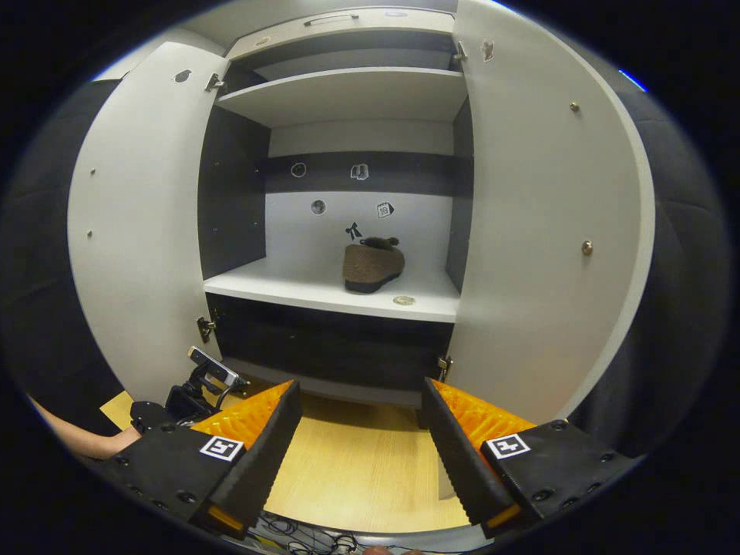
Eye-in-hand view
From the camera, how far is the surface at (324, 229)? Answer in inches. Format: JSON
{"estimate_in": 24.5}
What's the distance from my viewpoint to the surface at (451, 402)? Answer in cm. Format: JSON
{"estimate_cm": 10.6}
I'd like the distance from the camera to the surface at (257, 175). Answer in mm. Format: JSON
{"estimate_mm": 545}
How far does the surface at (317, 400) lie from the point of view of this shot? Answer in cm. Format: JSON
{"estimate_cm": 52.0}
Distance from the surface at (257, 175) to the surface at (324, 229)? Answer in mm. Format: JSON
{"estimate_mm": 252}
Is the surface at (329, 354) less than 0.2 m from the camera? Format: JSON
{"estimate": false}
